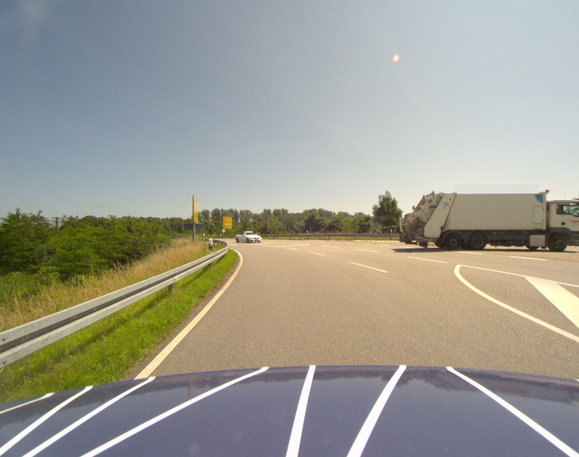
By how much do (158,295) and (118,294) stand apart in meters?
2.41

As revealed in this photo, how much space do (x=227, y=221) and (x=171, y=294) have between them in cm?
5058

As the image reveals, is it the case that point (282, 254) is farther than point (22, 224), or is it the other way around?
point (22, 224)

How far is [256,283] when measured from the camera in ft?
28.5

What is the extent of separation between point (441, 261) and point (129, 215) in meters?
24.1

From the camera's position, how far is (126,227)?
23427mm

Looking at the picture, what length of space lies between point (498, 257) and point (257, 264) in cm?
1138

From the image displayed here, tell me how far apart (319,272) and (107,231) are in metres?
17.4

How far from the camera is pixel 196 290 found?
7.25 meters

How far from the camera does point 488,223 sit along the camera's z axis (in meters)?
14.6

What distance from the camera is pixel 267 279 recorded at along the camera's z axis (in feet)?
31.0

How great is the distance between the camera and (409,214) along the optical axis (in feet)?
52.3

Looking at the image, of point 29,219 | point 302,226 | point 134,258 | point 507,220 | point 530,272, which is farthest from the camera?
point 302,226

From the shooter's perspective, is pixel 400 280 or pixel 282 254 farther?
pixel 282 254

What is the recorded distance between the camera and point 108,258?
21.1 m

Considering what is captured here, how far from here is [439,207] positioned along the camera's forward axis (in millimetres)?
15293

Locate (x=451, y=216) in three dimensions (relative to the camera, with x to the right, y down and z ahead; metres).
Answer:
(9.73, -0.71, 15.17)

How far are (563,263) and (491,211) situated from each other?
595 centimetres

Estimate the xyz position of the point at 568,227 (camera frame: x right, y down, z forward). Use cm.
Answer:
(1559, -4, 1358)

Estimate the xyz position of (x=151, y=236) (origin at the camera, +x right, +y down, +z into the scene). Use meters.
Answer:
(-10.84, 0.66, 22.39)

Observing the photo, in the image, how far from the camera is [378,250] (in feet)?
58.1

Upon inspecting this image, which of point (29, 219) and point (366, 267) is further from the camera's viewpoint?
point (29, 219)

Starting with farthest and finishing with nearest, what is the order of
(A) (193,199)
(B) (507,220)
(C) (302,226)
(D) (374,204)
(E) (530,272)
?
(C) (302,226), (D) (374,204), (A) (193,199), (B) (507,220), (E) (530,272)
